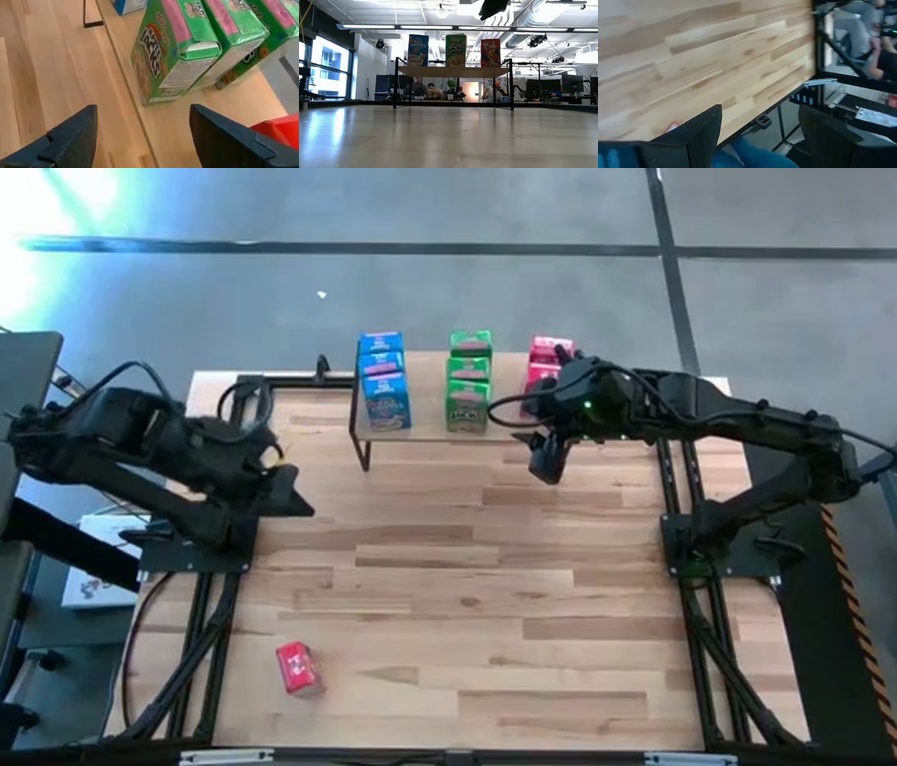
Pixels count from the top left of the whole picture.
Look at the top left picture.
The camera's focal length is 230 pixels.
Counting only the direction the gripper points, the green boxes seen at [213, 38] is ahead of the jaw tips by 0.079 metres.
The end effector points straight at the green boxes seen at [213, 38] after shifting 0.058 metres to the right and 0.019 metres up.
